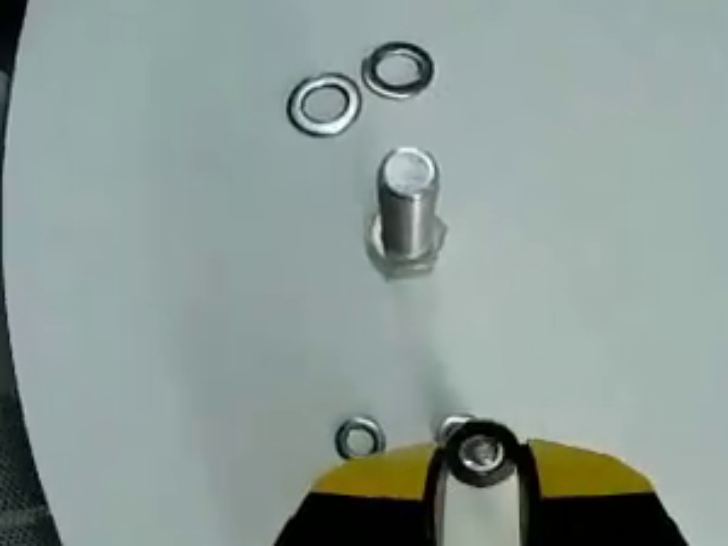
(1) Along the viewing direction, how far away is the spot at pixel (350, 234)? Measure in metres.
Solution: 0.213m or so.
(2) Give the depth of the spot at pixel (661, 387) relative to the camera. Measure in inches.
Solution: It's about 7.3in away.
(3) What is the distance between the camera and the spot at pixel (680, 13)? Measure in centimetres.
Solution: Close to 24.6cm.
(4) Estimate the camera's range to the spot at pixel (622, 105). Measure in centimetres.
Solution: Roughly 22.6cm from the viewpoint.
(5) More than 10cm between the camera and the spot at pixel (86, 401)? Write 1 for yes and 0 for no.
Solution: 1
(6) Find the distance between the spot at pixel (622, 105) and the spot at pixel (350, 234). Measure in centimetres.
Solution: It comes to 15.2cm.
